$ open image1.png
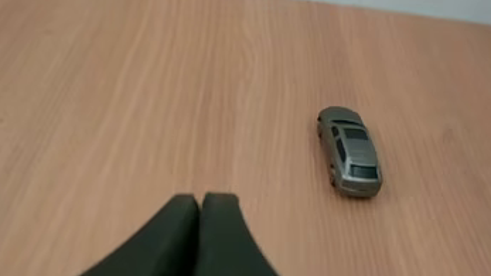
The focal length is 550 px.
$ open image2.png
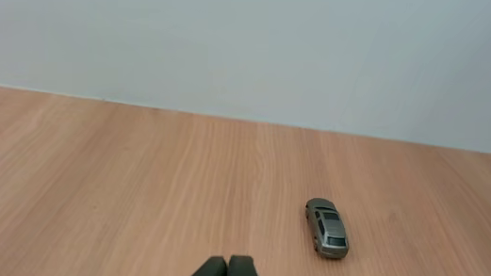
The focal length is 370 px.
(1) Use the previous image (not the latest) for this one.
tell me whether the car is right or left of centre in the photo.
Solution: right
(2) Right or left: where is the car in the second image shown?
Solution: right
